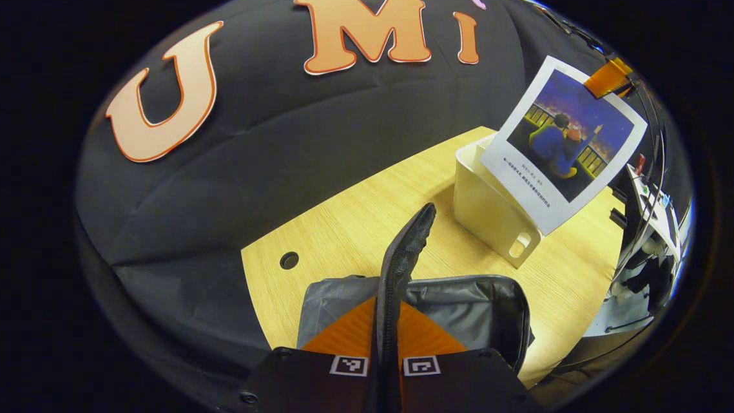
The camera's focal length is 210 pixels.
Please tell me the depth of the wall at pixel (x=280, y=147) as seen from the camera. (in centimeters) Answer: Around 42.6 centimeters.
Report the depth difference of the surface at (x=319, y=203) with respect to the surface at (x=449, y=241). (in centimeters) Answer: About 17.6 centimeters further away.
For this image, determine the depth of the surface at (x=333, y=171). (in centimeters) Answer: About 56.0 centimeters.
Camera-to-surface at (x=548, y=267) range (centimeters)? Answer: Its depth is about 31.7 centimeters.
